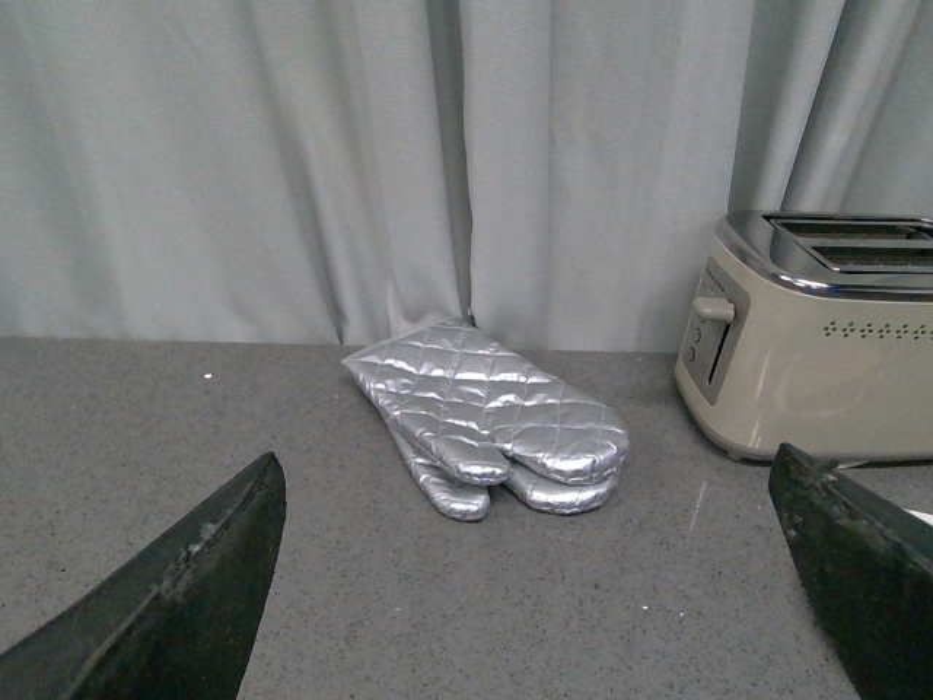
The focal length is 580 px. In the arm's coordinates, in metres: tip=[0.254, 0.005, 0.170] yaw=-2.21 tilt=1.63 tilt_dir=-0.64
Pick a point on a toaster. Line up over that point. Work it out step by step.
Toaster: at (808, 343)
Spot straight below the gripper: below the image
Gap right in the image: about 0.254 m
Gap up in the image: about 0.315 m
Image right, in the arm's axes = (cos(yaw), sin(yaw)) = (cos(-2.21), sin(-2.21)) = (-0.597, -0.803)
Image up, in the arm's axes = (-sin(yaw), cos(yaw)) = (0.803, -0.597)
Move = gap right * image right + gap up * image up = 0.254 * (-0.597, -0.803) + 0.315 * (0.803, -0.597) = (0.101, -0.392) m
Goal = tip + move = (0.254, 0.005) + (0.101, -0.392) = (0.355, -0.387) m
Distance to move = sqrt(0.101^2 + (-0.392)^2) = 0.405 m
Already lined up (within 0.02 m)? 0.405 >= 0.02, so no
